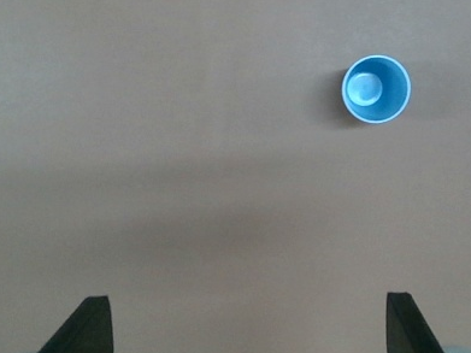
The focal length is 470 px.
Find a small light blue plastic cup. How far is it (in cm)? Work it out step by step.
Pixel: (377, 82)
Endpoints: (375, 56), (375, 123)
Span in pixels = 123 − 56 = 67 px
Physical span ≈ 8.5 cm
Distance = focal length × physical span / span in pixels = 470 × 8.5 / 67 = 59.6 cm
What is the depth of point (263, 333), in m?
0.695
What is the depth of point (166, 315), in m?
0.700
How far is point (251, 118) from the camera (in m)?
0.661
